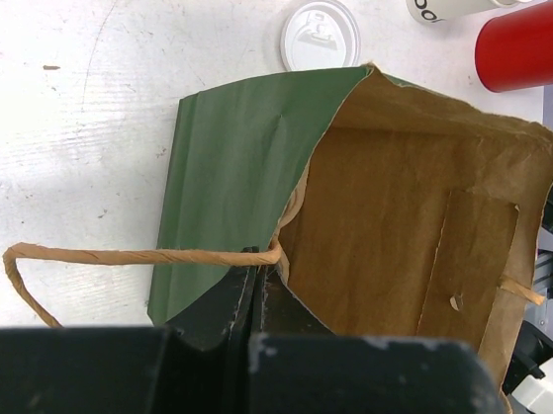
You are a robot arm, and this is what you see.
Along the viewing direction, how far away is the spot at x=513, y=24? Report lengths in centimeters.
The camera is 51.3cm from the spot at x=513, y=24.
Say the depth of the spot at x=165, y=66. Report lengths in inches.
About 14.3in from the camera.
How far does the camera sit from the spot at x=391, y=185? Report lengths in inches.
Maybe 10.3in.
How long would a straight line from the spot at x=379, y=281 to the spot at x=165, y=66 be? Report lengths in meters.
0.270m or so.
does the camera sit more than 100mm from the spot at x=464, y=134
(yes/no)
yes
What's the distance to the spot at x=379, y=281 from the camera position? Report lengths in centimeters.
About 26.7cm from the camera.
